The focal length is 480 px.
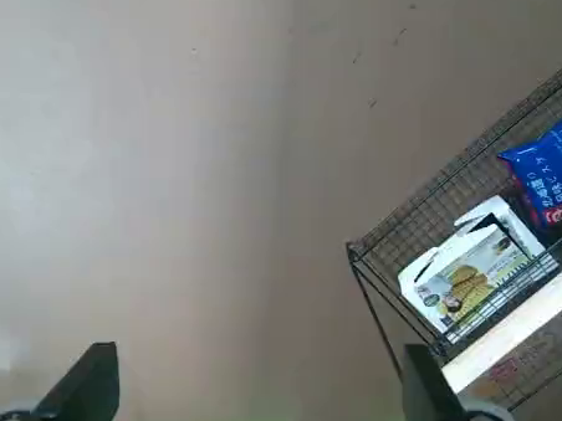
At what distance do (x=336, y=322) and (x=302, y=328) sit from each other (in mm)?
45

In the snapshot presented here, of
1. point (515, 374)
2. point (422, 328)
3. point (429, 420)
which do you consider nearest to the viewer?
point (429, 420)

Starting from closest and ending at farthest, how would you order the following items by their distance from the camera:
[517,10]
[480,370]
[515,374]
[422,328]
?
[480,370]
[515,374]
[517,10]
[422,328]

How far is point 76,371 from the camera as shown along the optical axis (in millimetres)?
122

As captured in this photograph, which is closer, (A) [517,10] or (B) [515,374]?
(B) [515,374]

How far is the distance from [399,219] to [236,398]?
335mm

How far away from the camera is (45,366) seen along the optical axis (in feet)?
2.28

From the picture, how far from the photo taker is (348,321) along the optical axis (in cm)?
63.8

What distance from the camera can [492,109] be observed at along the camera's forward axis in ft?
1.82

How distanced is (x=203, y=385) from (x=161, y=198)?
270mm

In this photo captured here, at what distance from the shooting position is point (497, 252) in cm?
53.7

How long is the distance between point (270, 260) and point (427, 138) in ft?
0.81

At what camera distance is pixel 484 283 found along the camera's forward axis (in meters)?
0.55

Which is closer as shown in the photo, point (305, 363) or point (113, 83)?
point (113, 83)

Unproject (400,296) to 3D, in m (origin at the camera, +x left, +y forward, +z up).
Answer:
(-0.153, 0.617, -0.109)

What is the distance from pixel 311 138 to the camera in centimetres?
58.1

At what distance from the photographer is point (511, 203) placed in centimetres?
56.9

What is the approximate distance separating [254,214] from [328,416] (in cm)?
30.3

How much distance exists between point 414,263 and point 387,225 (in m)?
0.06

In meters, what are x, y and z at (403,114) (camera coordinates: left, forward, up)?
(-0.146, 0.565, 0.114)

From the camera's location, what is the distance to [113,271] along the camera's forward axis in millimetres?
648

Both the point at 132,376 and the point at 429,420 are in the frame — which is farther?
the point at 132,376

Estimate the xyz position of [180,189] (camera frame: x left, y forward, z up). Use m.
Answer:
(0.126, 0.610, 0.027)
